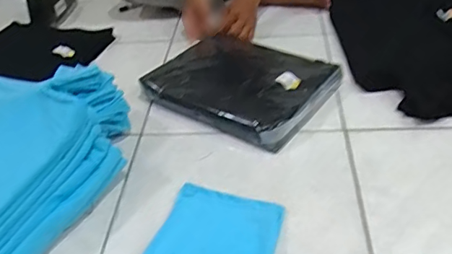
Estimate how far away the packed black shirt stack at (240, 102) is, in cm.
102.9
